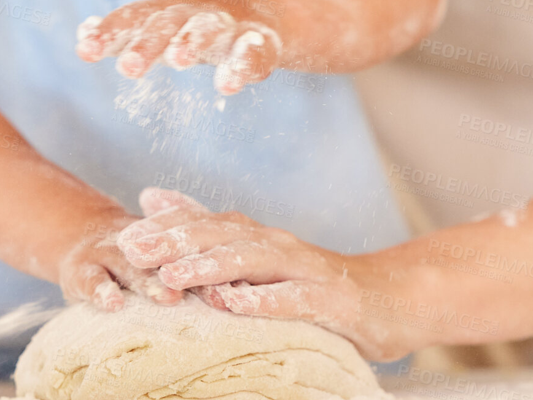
In this image, the depth of the raw bread dough is roughly 58.4 cm.
